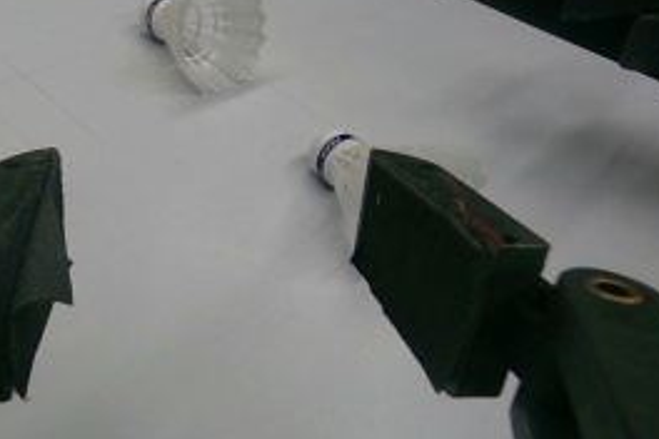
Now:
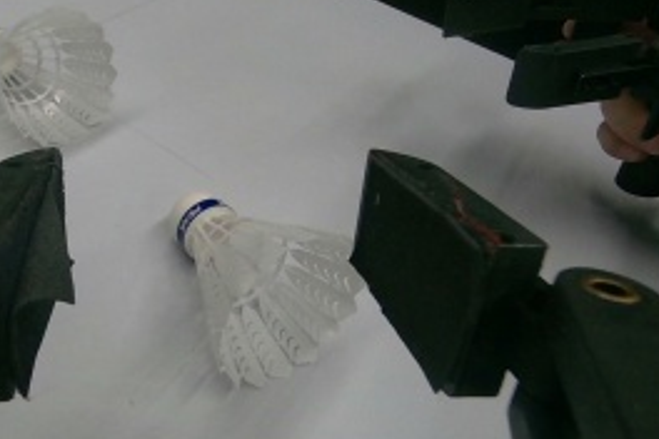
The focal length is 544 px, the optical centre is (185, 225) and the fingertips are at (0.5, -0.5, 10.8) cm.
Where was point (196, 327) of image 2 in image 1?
[330, 233]
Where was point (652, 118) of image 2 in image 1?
out of view
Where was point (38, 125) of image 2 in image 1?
[198, 77]
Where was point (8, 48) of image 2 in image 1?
[178, 13]
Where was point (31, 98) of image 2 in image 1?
[190, 56]
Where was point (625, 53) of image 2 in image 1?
out of view
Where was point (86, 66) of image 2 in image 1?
[239, 32]
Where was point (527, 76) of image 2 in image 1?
[644, 39]
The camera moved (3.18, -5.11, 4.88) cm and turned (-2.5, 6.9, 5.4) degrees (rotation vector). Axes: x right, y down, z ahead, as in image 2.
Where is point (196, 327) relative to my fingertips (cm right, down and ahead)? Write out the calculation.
Match in image 1: (330, 233)
Lens distortion: small
With the camera's turn undone = (330, 233) rotated by (2.5, -6.9, -5.4) degrees = (261, 199)
Shift in y = 199 - 327 = -128 px
Pixels from centre = 199 - 225 = -26 px
Depth = (focal length * move down - pixels from centre * move ahead) / shift = (544 * (-5.11) - (-26) * 4.88) / (-128) = (-2779.84 - (-126.88)) / (-128) = -2652.96 / (-128) = 20.7 cm
Right of the camera = (x - centre x) * depth / focal length = (196 - 185) * 20.7 / 544 = 0.4 cm
Down from the camera = (y - centre y) * depth / focal length = (327 - 225) * 20.7 / 544 = 3.9 cm
Offset = (right, down, depth) - fingertips = (0.4, 3.9, 20.7) - (0.5, -0.5, 10.8) = (-0.1, 4.4, 9.9) cm
Between the fingers? no
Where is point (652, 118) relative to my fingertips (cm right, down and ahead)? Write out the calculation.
Match in image 1: out of view, so can't triangulate
Estimated depth ~ 22.4 cm
Right of the camera ~ 19.5 cm
Down from the camera ~ -4.5 cm
Offset = (right, down, depth) - fingertips = (19.5, -4.5, 22.4) - (0.5, -0.5, 10.8) = (19.0, -4.0, 11.6) cm
Between the fingers? no
